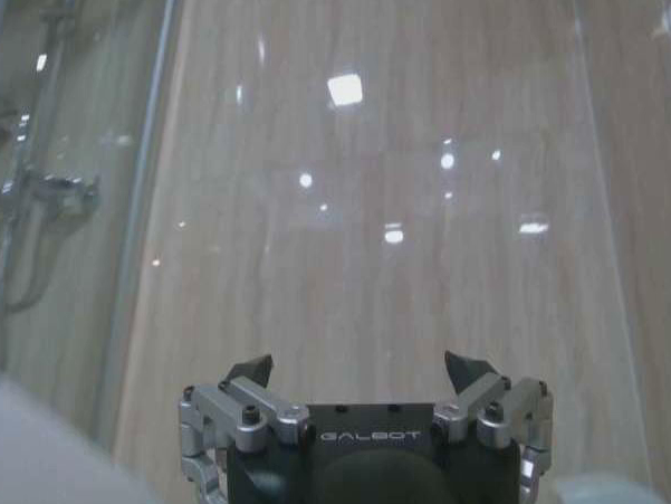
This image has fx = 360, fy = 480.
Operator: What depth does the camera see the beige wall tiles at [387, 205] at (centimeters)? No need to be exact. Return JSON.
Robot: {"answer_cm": 71}
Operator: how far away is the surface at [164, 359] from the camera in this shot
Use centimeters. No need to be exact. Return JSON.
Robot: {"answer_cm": 78}
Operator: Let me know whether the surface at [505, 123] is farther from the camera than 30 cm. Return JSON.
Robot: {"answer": true}
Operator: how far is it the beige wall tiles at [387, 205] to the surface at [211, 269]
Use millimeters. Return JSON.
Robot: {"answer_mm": 404}
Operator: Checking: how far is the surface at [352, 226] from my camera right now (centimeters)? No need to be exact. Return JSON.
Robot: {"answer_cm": 72}
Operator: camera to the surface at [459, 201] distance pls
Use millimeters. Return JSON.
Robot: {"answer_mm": 665}
